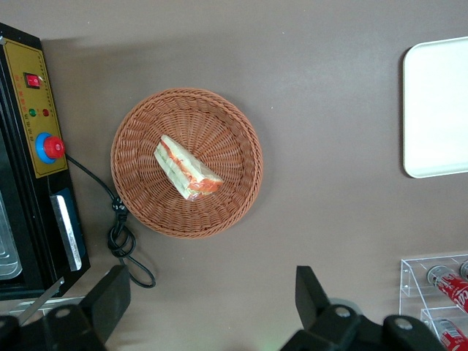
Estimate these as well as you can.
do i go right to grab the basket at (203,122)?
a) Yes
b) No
b) No

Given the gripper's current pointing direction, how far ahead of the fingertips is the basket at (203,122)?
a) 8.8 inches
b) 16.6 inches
b) 16.6 inches

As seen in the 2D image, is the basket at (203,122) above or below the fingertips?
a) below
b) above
b) above

